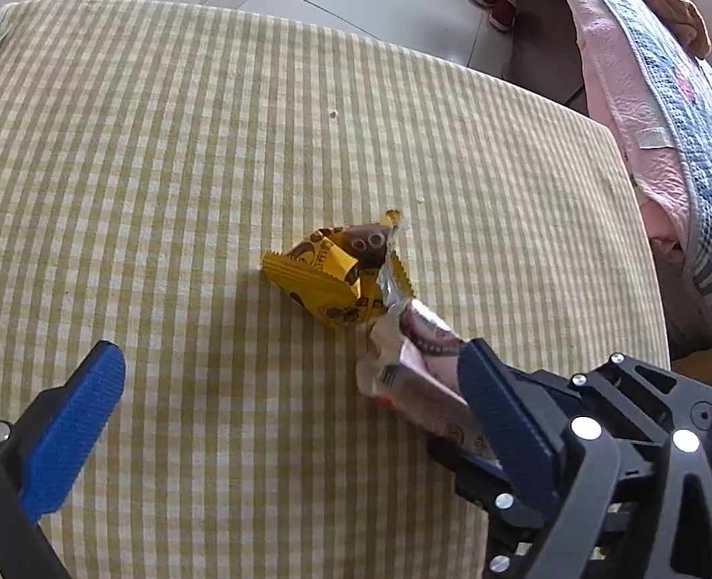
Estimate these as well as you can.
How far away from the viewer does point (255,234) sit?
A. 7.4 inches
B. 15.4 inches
A. 7.4 inches

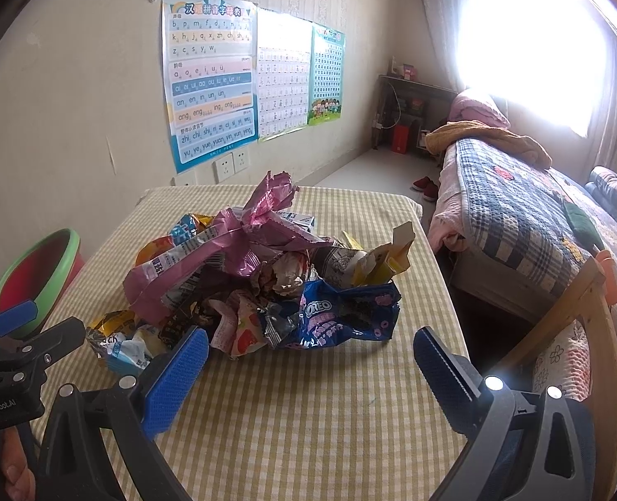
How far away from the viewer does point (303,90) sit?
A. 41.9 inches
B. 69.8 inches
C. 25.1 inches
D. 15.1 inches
A. 41.9 inches

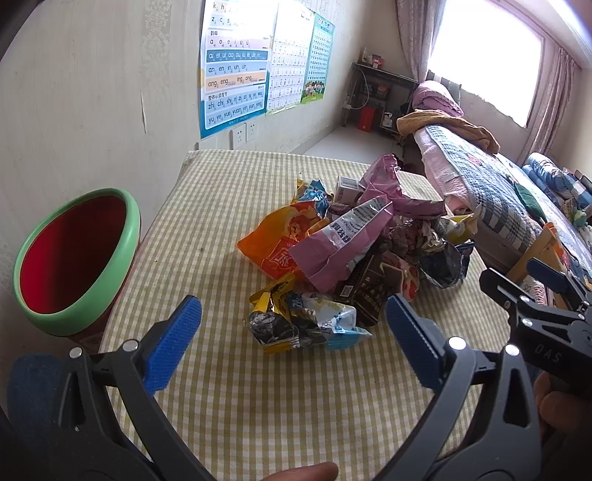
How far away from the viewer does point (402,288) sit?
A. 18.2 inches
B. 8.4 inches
B. 8.4 inches

